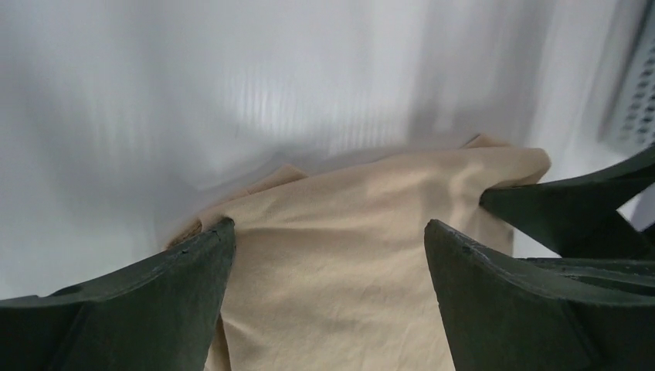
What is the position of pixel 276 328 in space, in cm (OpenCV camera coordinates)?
(-2.7, 7.2, 16.7)

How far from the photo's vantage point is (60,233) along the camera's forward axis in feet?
0.392

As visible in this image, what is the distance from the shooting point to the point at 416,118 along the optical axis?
0.660 ft

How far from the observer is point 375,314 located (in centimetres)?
20.8

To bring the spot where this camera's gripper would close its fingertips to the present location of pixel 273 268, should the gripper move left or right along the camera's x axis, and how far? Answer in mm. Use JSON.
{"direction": "left", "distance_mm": 25}

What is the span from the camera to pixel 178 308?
97mm

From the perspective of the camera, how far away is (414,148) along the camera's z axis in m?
0.209

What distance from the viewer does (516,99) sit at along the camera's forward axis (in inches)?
9.98

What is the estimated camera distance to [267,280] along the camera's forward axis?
0.160 meters

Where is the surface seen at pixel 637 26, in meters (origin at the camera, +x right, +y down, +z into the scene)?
(0.300, -0.155, 0.322)

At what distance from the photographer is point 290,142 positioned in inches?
6.28

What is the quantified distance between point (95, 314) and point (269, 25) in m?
0.118

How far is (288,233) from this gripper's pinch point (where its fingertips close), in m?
0.022

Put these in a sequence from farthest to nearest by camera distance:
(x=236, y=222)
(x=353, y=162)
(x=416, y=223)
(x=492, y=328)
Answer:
(x=416, y=223) → (x=353, y=162) → (x=236, y=222) → (x=492, y=328)

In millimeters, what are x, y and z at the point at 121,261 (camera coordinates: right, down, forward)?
(-85, 31, 135)

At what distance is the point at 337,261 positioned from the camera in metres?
0.181

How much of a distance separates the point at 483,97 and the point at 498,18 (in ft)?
0.163

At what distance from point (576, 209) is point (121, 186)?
284mm

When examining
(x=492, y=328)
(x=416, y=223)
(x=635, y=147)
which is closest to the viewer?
(x=492, y=328)

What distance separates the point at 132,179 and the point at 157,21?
5.9cm

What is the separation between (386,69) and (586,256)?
0.661 ft

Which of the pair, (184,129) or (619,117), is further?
(619,117)

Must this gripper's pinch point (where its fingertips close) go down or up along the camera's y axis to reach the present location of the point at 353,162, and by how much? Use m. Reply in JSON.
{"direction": "up", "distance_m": 0.032}

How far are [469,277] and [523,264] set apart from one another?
1.6 centimetres

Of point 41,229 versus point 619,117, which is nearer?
point 41,229

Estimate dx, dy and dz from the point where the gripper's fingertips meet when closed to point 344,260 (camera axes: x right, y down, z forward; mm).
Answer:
(9, 22, 34)
